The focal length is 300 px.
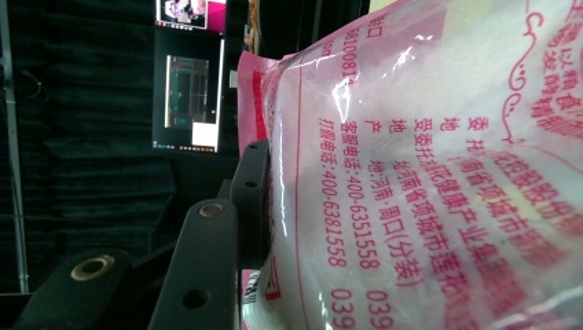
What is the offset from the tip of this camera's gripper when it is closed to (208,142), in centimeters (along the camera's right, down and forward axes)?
(-48.6, -13.9, 159.2)

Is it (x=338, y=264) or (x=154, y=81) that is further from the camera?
(x=154, y=81)

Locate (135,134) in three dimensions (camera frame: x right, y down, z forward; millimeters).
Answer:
(-1007, -202, 1915)

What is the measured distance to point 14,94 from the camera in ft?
5.965

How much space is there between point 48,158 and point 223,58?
135.6 centimetres

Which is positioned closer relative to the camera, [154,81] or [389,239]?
[389,239]

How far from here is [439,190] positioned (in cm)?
8.0

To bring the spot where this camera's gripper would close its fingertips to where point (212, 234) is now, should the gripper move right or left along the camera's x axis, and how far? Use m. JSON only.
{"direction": "left", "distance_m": 0.026}

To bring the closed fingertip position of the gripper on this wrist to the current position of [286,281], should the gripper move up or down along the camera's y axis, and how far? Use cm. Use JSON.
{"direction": "down", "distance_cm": 2.1}

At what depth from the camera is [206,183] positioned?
192.7 cm

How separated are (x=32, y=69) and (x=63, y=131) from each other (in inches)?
15.47

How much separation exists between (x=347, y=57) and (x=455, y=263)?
6.7cm

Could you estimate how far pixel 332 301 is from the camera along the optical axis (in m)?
0.068

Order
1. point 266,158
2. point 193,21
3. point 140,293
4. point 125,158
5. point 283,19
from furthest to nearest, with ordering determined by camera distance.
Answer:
point 125,158
point 193,21
point 283,19
point 266,158
point 140,293

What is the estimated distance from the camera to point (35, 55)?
1.777 m

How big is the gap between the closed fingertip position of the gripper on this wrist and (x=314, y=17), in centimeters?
108.5

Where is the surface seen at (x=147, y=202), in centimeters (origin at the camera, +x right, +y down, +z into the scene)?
(-97.6, 25.4, 201.7)

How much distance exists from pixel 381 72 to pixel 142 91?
2.056 m

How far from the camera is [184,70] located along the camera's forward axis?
64.30 inches

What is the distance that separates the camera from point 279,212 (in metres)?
0.080

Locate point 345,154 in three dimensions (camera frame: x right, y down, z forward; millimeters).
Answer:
(16, -3, 91)

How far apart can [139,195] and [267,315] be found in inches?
86.28

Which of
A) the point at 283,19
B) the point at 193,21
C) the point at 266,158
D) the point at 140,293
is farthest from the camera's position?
the point at 193,21

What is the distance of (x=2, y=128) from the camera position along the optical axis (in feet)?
6.067

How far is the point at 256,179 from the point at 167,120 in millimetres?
1765

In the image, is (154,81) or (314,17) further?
(154,81)

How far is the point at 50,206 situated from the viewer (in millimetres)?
2005
